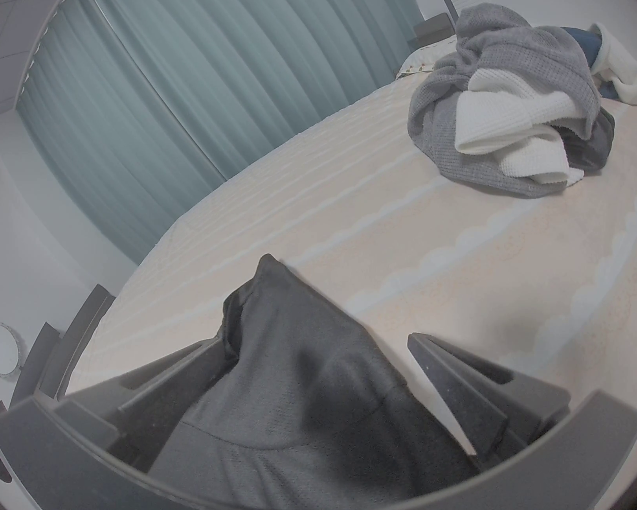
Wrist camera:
Please tell me the depth of the spot at (x=353, y=309) as seen from the camera.
13.6cm

Tell me if the spot at (x=293, y=391) is beyond 20cm from the camera. (yes/no)
No

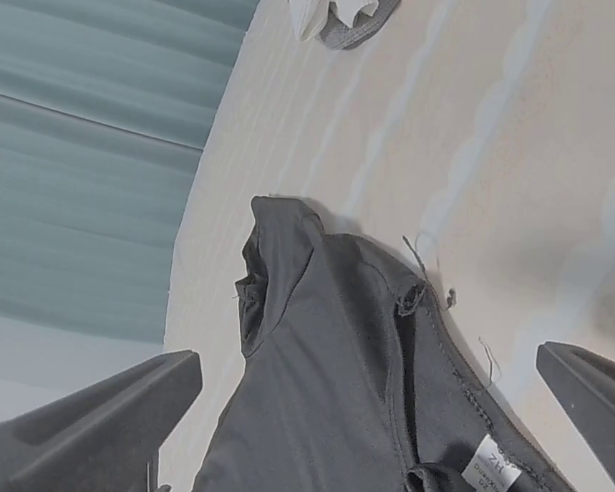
Please tell me the depth of the spot at (x=398, y=37) as seen from the camera.
23.0cm

Tell me if the spot at (x=496, y=228) is beyond 7cm from the camera. (yes/no)
Yes

